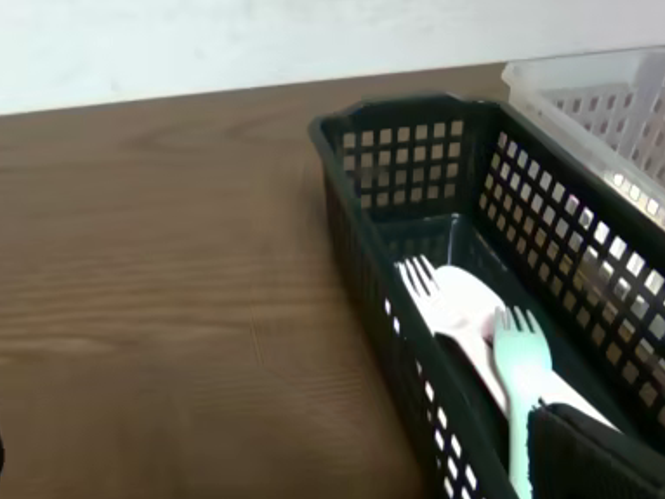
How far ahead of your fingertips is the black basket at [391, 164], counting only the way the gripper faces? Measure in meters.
Roughly 0.285 m ahead of the tips.
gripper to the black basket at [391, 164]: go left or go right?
For the black basket at [391, 164], it's right.
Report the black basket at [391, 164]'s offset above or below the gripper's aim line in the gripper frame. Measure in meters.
It's 0.051 m down.
